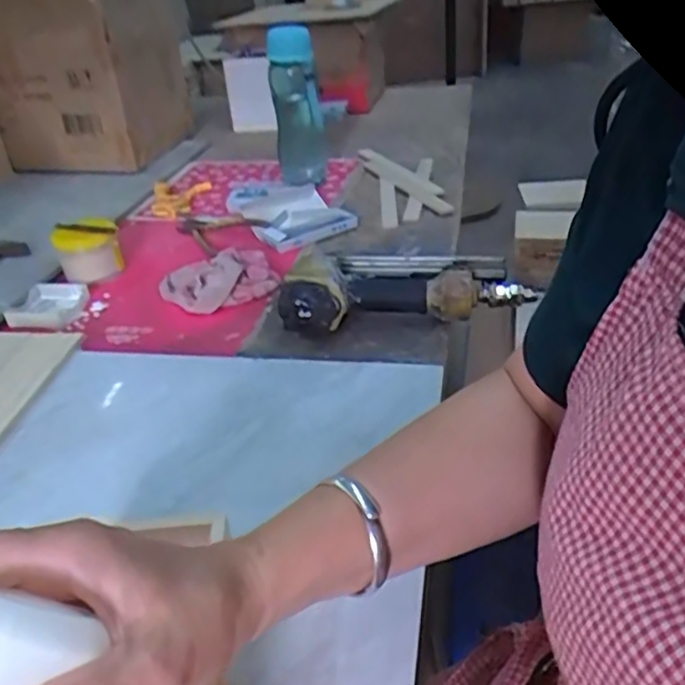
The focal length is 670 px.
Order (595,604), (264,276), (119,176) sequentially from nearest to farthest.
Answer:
(595,604), (264,276), (119,176)

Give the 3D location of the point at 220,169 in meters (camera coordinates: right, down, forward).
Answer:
(-0.223, -0.316, 1.225)

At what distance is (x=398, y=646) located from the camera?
38.0cm

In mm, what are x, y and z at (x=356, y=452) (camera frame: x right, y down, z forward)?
(11, 87, 528)

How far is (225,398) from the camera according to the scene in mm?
593

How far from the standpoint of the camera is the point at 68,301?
827 millimetres

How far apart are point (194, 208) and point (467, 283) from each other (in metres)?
0.559

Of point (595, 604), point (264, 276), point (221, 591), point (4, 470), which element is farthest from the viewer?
point (264, 276)

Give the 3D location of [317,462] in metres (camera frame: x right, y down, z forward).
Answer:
(-0.020, 0.093, 0.521)

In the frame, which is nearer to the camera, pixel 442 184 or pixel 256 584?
pixel 256 584

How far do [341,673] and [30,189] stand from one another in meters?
1.162

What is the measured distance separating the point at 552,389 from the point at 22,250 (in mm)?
821

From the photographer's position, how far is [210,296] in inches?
30.82

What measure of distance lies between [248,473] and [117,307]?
15.52 inches

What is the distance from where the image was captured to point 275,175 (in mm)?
1175

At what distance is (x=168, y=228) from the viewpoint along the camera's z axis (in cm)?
103.2

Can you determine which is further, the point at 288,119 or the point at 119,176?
the point at 119,176

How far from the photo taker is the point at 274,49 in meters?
0.980

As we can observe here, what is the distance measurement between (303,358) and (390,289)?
0.129 meters

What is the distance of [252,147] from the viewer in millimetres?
1462

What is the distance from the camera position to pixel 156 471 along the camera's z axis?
0.513 m

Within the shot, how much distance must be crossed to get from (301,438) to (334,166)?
73.1cm

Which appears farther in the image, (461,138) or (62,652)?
(461,138)
